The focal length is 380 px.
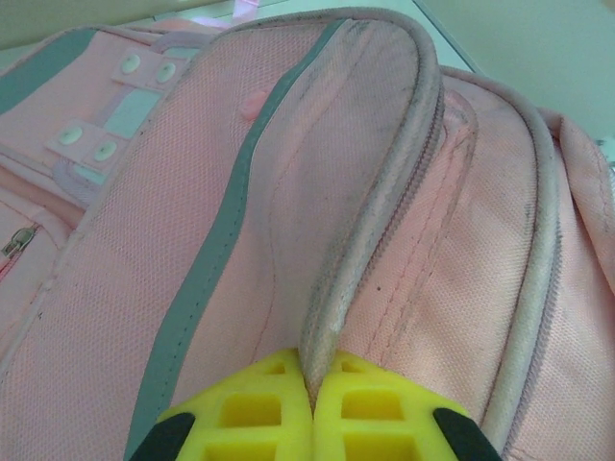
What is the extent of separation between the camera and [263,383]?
7.4cm

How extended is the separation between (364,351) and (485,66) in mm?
607

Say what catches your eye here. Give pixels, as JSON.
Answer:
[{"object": "backpack", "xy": [288, 222]}]

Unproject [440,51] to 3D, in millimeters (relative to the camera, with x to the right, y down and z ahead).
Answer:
(177, -237, 503)

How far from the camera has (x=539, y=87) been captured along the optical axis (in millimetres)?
521

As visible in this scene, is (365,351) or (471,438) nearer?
(471,438)

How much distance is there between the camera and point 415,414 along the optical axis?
0.06 metres

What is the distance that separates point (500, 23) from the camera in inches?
20.73

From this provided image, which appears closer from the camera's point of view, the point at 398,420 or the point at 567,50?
the point at 398,420

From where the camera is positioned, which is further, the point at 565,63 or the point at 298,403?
the point at 565,63

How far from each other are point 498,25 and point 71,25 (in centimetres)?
53.5

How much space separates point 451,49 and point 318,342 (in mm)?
545

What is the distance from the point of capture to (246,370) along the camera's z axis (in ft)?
0.26

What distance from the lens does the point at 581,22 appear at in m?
0.45

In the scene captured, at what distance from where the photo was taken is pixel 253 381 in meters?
0.07

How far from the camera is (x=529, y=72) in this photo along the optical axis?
0.52 meters

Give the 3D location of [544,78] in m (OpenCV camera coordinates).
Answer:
(0.323, -0.206, 0.512)

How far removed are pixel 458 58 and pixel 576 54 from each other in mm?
139
